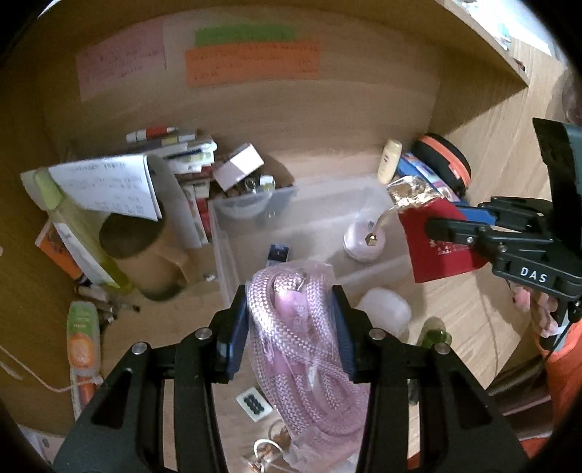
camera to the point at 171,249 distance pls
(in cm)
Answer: 20.9 cm
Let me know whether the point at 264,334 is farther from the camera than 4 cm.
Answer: yes
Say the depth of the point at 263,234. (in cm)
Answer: 34.6 cm
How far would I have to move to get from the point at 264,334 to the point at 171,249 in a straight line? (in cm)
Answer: 16.4 cm
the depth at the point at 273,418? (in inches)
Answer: 6.9 in
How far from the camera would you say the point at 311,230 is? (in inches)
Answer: 14.1 in
